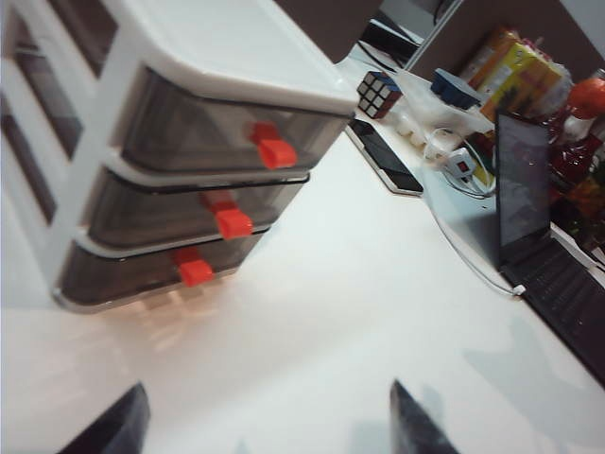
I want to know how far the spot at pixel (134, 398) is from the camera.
8.8cm
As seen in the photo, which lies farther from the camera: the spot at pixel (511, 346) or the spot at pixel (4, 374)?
the spot at pixel (511, 346)
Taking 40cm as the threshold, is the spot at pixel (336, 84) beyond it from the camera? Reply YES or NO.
NO
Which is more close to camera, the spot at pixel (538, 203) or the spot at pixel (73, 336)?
the spot at pixel (73, 336)
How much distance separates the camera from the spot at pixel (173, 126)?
17.0cm
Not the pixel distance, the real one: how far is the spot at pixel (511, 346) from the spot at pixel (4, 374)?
45.2cm
